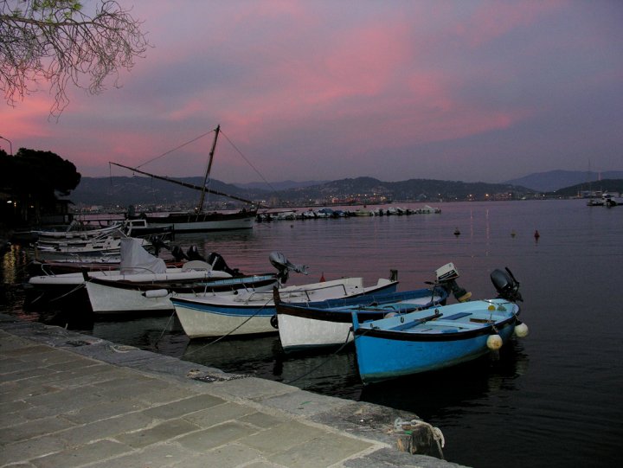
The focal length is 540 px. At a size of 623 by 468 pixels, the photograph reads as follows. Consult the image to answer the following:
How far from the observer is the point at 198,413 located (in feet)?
17.4

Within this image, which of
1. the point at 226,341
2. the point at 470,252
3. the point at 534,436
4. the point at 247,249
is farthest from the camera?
the point at 247,249

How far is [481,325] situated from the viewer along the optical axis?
1129 cm

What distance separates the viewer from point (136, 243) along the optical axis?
66.7 ft

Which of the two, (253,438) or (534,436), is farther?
(534,436)

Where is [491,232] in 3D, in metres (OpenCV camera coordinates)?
(20.96, -0.20, 62.38)

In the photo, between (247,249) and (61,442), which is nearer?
(61,442)

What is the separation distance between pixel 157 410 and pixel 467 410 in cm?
598

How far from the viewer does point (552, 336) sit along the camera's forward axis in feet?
47.4

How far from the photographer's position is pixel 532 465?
292 inches

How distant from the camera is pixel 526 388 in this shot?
10.5 m

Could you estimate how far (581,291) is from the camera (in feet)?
71.7

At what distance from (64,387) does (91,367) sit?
0.89m

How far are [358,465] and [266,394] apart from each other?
195 cm

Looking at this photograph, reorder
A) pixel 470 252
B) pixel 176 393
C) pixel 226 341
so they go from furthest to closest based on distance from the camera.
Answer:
pixel 470 252
pixel 226 341
pixel 176 393

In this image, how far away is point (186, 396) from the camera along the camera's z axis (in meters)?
5.80

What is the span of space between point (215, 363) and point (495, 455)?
22.5ft

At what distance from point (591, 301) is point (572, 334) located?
590 centimetres

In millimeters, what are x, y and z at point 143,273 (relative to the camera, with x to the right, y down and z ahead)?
(-6123, 1448, 19531)

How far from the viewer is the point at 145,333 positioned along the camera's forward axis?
15750 millimetres

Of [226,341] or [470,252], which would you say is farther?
[470,252]

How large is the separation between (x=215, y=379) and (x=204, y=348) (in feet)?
24.8

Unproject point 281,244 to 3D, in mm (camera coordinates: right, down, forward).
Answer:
(-3058, 1064, 55000)
